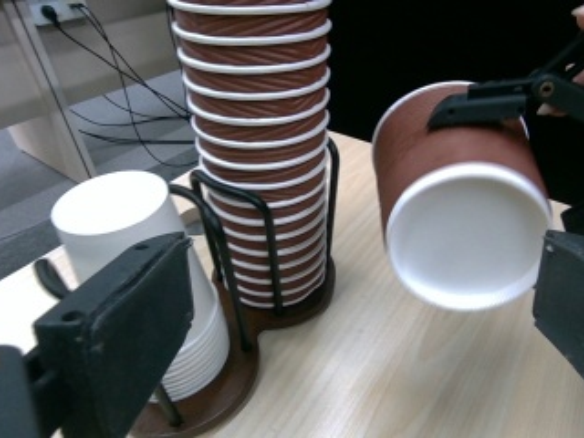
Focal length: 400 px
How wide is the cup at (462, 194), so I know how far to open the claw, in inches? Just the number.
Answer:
2.4
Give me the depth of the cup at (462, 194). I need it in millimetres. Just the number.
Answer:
143
